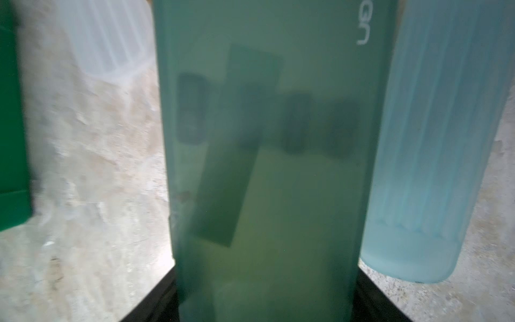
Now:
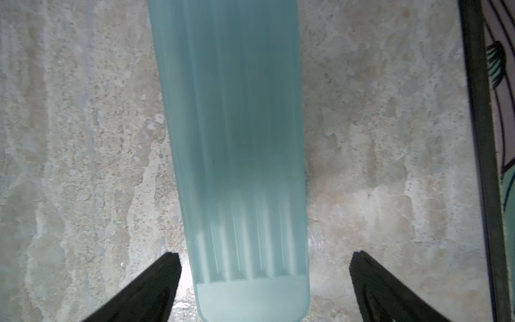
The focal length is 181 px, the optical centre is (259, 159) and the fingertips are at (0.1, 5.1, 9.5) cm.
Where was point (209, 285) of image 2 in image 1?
[375, 223]
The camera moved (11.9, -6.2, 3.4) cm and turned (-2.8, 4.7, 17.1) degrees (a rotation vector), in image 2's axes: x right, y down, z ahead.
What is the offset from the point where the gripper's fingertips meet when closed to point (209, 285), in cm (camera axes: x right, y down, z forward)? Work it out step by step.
Same point in image 1: (375, 223)
Lens distortion: small
With the camera's turn undone = (375, 223) rotated by (2.8, -4.7, -17.1) degrees = (365, 178)
Shift in x = 365 − 209 = 156 px
Pixels from centre = 365 − 259 = 106 px
Depth = (focal length × move right − pixels from centre × move ahead) / shift = (181 × 11.9 − 106 × 3.4) / 156 = (2153.9 − 360.4) / 156 = 1793.5 / 156 = 11.5 cm
Right of the camera ≈ -3.2 cm
Down from the camera ≈ 7.5 cm
Offset = (right, down, depth) − fingertips = (-3.2, 7.5, 11.5) − (0.1, 5.1, 9.5) = (-3.3, 2.4, 2.0) cm
Between the fingers? no
